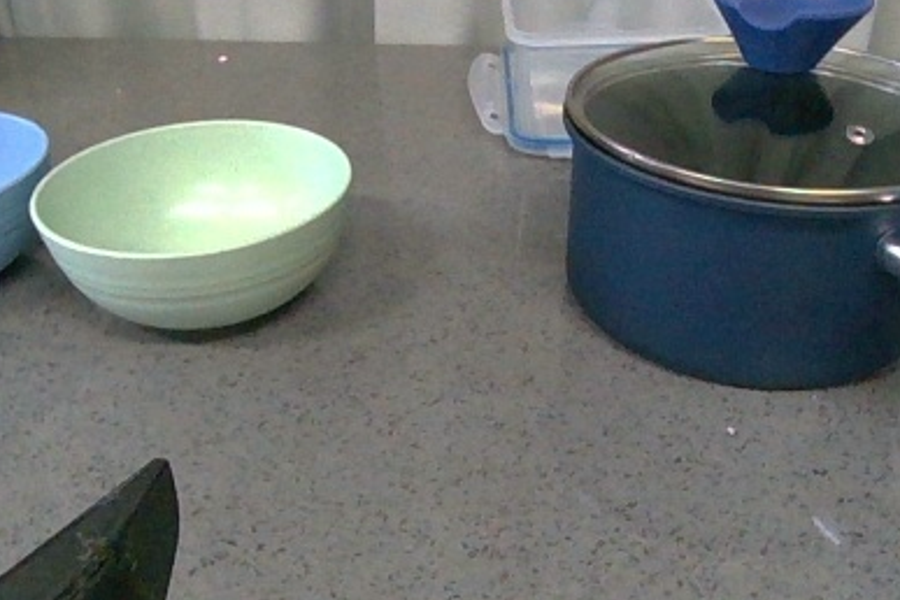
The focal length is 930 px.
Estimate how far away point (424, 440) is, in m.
0.332
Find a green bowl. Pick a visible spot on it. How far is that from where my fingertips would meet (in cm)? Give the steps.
Where the fingertips would meet: at (536, 486), depth ≈ 10.0 cm
Green bowl: at (187, 226), depth ≈ 44.5 cm
Forward = object depth - fingertip depth = 44.5 - 10.0 = 34.5 cm
Right of the fingertips ≈ -14.1 cm
Down from the fingertips ≈ -4.8 cm
Distance = sqrt(forward^2 + right^2 + down^2) = sqrt(34.5^2 + (-14.1)^2 + (-4.8)^2) = 37.6 cm
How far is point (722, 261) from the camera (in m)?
0.328
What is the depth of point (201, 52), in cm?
73.3
